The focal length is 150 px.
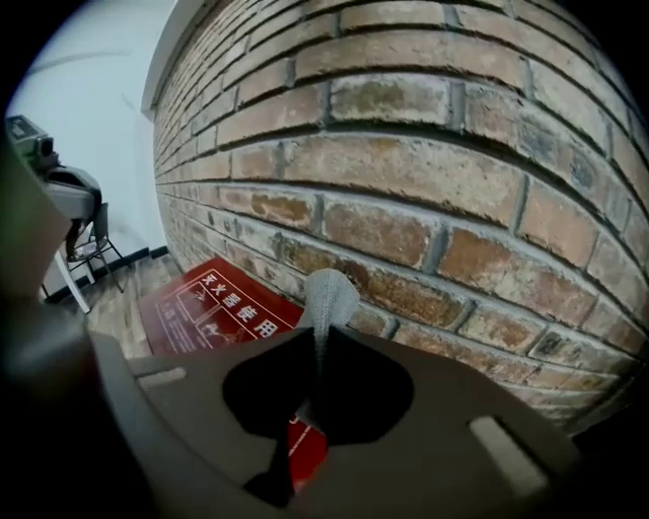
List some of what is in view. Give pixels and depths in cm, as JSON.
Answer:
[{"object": "box", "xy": [218, 305], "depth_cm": 19.3}, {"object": "cloth", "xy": [327, 295], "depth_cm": 10.7}]

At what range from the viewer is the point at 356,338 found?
0.078m

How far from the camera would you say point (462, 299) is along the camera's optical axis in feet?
0.380

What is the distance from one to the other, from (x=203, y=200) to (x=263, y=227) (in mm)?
250

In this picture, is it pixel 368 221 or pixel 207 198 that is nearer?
pixel 368 221

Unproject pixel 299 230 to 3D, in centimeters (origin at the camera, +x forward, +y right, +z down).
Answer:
(18.8, -3.3, -3.0)

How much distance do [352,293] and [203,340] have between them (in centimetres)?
19.0

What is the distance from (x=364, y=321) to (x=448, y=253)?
0.128 metres

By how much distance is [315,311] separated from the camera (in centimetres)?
10.2

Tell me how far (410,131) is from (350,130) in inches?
2.09

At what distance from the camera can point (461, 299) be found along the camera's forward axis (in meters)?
0.116

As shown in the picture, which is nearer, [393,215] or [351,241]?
[393,215]

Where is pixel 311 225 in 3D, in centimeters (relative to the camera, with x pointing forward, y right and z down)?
(17.7, -1.7, -3.4)

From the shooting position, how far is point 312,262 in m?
0.195

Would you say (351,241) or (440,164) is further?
(351,241)

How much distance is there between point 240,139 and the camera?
0.604 feet

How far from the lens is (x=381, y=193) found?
126 mm

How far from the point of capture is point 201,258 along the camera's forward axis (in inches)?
18.91
